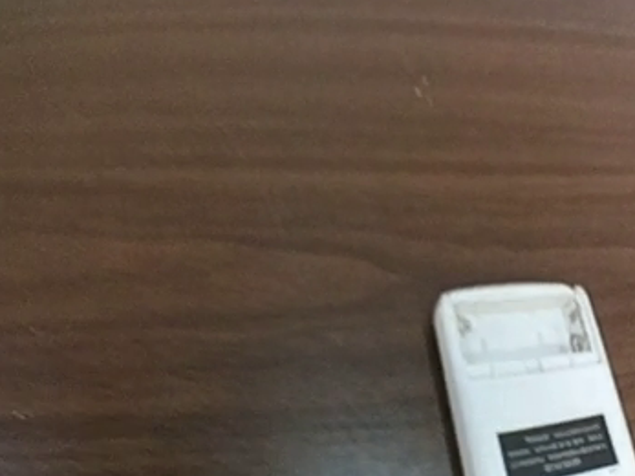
**Question:** depth from camera for the point at column 286, row 222
A) 3.3 cm
B) 22.5 cm
C) 11.8 cm
D) 6.2 cm
**Answer:** B

**Question:** I need the depth offset of the point at column 293, row 227 relative to the point at column 0, row 416, please.
A) 1.1 cm
B) 1.8 cm
C) 4.7 cm
D) 2.9 cm
**Answer:** C

**Question:** Quick one: the point at column 385, row 8 nearer the lens than the point at column 392, row 412?
A) Yes
B) No
**Answer:** B

**Question:** From this vantage point, how far off is the point at column 482, row 107?
A) 26.8 cm
B) 15.0 cm
C) 47.9 cm
**Answer:** A

**Question:** Range to the point at column 22, row 37?
A) 19.8 cm
B) 9.9 cm
C) 27.9 cm
D) 14.0 cm
**Answer:** C

**Question:** What's the distance between the point at column 286, row 222 and the point at column 392, row 412?
A) 7.9 cm
B) 13.7 cm
C) 23.7 cm
D) 41.0 cm
**Answer:** A

